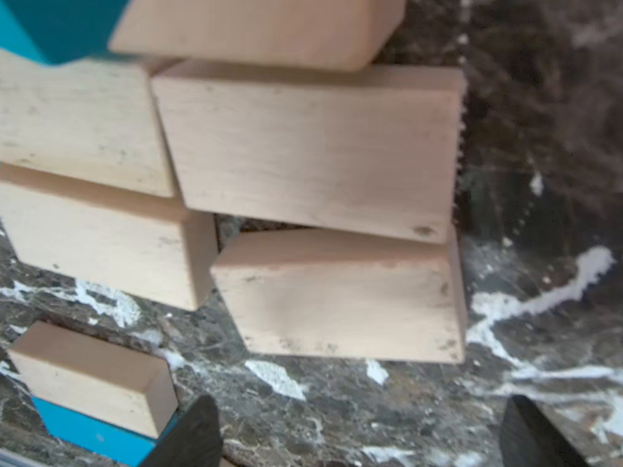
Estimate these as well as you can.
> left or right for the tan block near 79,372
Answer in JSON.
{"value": "left"}
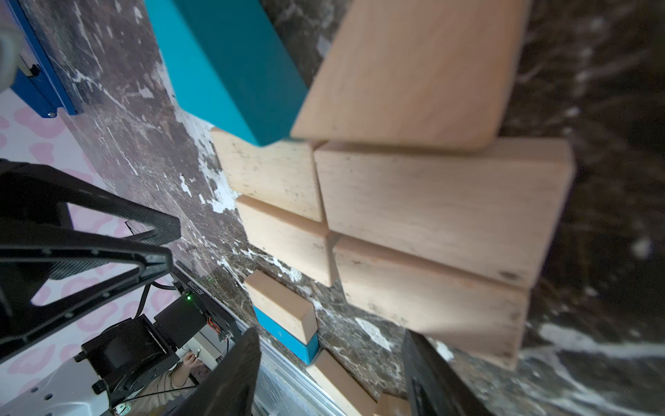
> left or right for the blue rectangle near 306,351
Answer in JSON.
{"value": "left"}
